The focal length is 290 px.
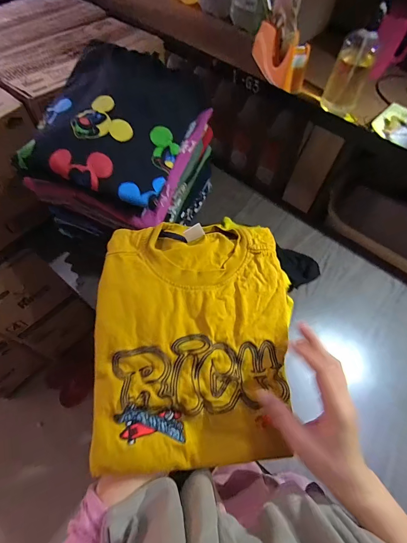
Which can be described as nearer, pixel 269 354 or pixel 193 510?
pixel 193 510

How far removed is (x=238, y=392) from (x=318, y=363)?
0.318 feet

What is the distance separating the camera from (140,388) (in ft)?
1.034

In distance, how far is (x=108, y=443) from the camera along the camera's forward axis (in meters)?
0.297

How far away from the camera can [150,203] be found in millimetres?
463

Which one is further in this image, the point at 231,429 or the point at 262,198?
the point at 262,198

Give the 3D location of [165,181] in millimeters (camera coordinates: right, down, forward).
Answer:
(-65, -153, 491)

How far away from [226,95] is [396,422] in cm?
105.1

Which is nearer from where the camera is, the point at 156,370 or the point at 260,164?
the point at 156,370

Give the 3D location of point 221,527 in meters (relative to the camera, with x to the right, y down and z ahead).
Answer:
(0.015, 0.209, 0.237)

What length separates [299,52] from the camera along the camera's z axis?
61.1cm

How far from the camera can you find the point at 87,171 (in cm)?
45.1

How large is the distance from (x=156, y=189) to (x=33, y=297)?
2.307ft

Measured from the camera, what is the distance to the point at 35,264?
85.9 cm

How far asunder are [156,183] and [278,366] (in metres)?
0.331

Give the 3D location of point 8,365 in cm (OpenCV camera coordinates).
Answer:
(-78.2, 37.6, 116.2)

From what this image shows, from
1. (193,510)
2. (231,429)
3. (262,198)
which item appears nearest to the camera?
(193,510)

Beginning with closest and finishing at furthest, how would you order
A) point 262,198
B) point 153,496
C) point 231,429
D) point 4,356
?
point 153,496
point 231,429
point 262,198
point 4,356

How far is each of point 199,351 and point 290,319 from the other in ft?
1.375

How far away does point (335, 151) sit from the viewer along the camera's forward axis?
77.5 cm

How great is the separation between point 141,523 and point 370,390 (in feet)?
1.834

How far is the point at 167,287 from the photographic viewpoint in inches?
13.66

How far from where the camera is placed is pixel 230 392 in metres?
0.332
